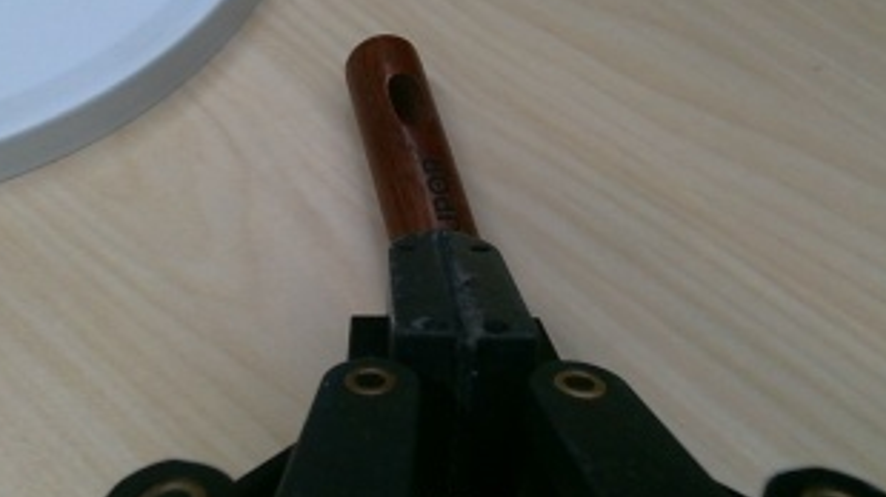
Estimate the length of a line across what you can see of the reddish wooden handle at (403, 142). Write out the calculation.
Real size: about 1.5 cm
Edge pixels: (368, 154), (441, 130)
Size in pixels = sqrt((441 - 368)^2 + (154 - 130)^2) = 77 px
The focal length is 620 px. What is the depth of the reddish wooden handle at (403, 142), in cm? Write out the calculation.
Distance from the camera = focal length * real size / size in pixels = 620 * 1.5 / 77 = 12.1 cm
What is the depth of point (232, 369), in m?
0.12
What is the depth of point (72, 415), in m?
0.12
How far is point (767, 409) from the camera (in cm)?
13.0
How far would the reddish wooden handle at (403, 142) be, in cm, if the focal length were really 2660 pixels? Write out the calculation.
Distance from the camera = focal length * real size / size in pixels = 2660 * 1.5 / 77 = 51.8 cm
